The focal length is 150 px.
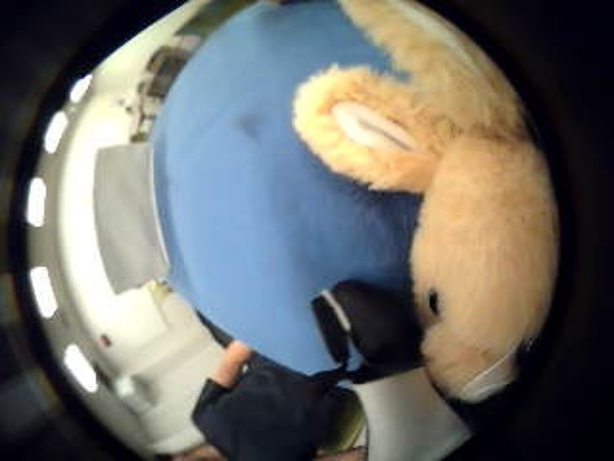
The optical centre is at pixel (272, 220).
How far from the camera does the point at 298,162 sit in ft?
0.233

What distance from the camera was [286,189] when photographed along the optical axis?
0.256 ft

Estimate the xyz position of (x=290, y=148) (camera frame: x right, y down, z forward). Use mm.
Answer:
(9, -37, 72)

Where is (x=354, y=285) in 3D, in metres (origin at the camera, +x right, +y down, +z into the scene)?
(0.038, 0.031, 0.062)

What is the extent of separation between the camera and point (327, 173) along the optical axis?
64 millimetres

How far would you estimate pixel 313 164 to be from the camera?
2.61 inches

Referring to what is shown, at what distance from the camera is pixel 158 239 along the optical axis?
0.273 m

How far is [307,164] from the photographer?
6.8cm

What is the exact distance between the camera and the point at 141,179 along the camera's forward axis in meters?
0.251

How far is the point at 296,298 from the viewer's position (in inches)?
3.40

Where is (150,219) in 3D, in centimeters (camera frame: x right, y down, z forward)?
(-26.5, -0.1, 26.4)

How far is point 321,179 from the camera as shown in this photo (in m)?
0.066

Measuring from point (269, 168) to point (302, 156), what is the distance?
0.021 meters
